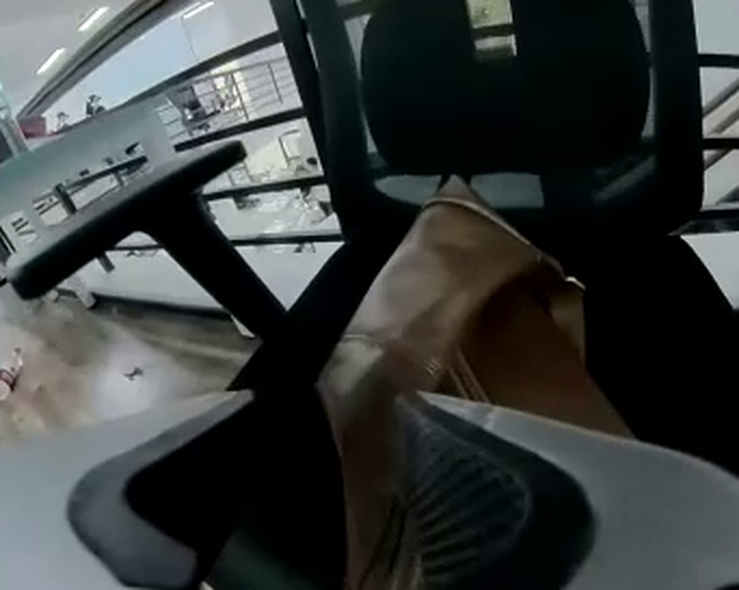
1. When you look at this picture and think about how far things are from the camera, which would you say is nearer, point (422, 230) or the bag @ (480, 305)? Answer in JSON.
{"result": "bag @ (480, 305)"}
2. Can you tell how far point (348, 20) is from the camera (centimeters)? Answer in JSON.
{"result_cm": 30.8}
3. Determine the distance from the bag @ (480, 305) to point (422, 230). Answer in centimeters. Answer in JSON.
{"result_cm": 8.4}
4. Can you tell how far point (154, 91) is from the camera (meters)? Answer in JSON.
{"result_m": 0.653}
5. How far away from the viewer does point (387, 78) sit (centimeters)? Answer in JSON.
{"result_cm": 33.1}
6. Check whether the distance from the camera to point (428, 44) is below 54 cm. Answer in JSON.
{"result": true}
